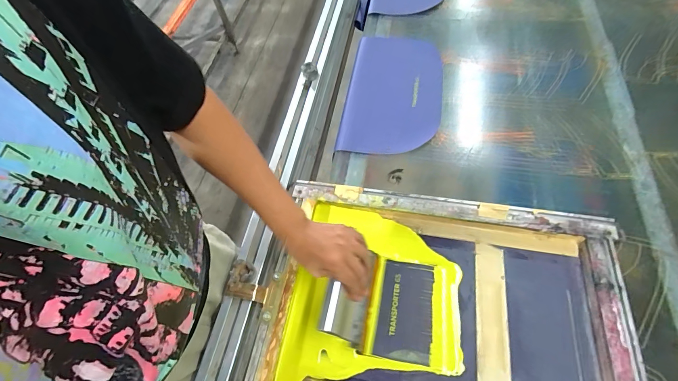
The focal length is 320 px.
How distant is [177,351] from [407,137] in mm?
813

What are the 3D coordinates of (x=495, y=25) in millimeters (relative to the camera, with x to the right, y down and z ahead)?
(445, -469, 903)

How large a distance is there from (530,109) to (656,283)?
39.6 centimetres

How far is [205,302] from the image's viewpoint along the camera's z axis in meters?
0.529

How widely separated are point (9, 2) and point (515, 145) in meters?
0.743

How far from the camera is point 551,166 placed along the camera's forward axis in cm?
63.7

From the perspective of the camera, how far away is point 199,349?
0.536 meters

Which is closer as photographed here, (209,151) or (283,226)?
(209,151)

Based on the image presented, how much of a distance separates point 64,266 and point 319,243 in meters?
0.286

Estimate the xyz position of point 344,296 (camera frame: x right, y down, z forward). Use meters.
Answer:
(0.009, 0.160, 0.482)

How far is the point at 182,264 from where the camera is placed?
37.5 cm

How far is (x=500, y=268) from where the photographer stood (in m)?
0.547

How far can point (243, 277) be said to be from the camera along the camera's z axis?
539 millimetres

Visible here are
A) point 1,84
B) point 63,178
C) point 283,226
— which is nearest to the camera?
point 1,84

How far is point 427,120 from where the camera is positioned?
3.059 feet

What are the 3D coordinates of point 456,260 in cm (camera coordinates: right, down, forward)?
(20.7, 12.4, 56.2)

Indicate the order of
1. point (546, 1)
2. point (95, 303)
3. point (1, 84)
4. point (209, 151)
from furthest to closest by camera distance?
point (546, 1) → point (209, 151) → point (95, 303) → point (1, 84)

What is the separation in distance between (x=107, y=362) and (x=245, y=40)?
2.656 m

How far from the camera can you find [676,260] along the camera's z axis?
53.4cm

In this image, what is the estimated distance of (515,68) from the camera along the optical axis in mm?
778

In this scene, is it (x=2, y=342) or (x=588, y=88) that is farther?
(x=588, y=88)

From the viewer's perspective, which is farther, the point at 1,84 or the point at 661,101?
the point at 661,101

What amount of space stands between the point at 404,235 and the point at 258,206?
27.8 cm
